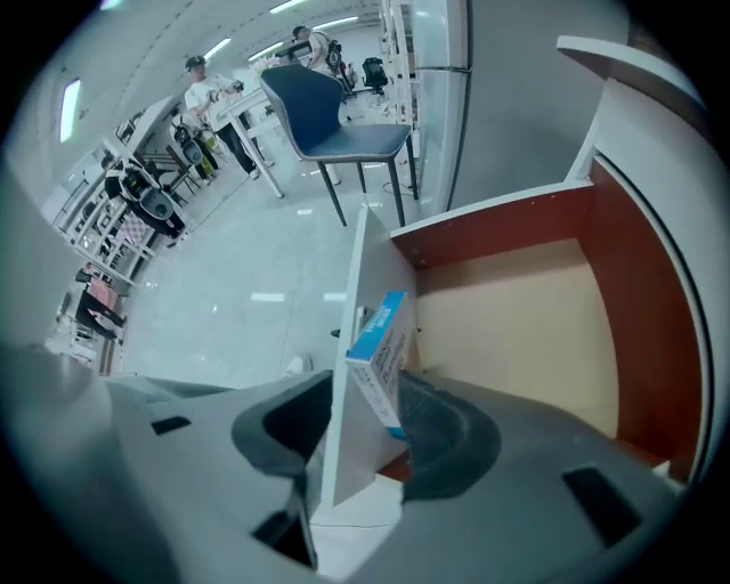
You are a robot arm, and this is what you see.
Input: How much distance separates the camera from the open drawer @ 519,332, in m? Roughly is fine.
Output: 0.17 m
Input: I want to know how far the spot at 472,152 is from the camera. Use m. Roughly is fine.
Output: 0.36 m
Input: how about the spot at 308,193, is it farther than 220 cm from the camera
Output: no
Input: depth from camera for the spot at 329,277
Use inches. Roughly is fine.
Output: 33 in
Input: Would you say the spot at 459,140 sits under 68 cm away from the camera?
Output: yes
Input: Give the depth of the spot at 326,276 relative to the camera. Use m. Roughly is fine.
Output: 0.84 m
